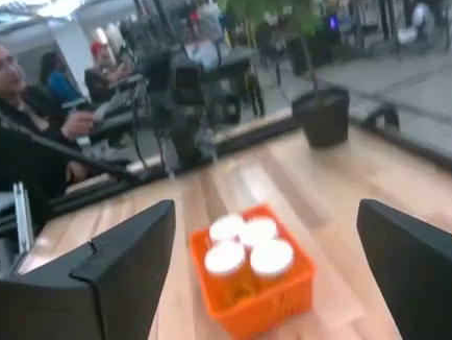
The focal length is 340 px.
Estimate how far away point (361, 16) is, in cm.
394.4
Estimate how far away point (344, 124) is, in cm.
66.6
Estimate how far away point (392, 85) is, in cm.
329.1
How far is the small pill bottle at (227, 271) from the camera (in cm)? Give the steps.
Physical size ≈ 4.2 cm
Endpoints: (212, 280), (247, 262)
Size in the image = √((247 − 212)² + (280 − 262)²) = 39 px
Depth = focal length × physical size ÷ size in the image = 340 × 4.2 ÷ 39 = 36.6 cm
